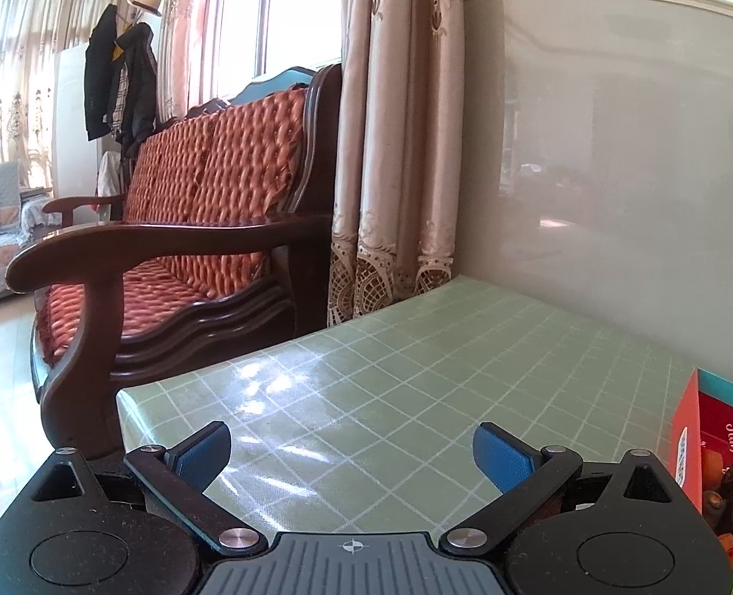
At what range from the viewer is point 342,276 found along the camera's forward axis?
0.662 metres

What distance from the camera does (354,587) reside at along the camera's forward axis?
0.151 feet

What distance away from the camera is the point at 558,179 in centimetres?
53.2

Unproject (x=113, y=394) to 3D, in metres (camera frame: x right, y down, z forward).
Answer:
(-0.402, 0.145, 0.508)

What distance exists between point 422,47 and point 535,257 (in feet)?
1.293

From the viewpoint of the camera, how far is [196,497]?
0.220 feet

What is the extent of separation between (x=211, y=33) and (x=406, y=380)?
6.172 ft

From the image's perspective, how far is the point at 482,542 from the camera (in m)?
0.056

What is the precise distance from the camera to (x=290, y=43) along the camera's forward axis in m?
1.077

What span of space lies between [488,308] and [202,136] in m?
1.004

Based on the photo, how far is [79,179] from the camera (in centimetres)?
202.9

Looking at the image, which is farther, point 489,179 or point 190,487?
point 489,179

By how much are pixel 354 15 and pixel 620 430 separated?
2.240 ft

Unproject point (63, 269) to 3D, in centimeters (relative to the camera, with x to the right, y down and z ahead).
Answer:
(-40.6, -4.8, 40.6)

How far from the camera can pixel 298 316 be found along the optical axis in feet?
2.490

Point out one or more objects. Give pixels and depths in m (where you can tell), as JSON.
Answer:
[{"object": "box", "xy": [686, 441]}, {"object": "curtain", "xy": [395, 181], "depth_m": 0.601}]

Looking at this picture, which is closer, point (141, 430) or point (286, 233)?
point (141, 430)

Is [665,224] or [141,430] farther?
[665,224]
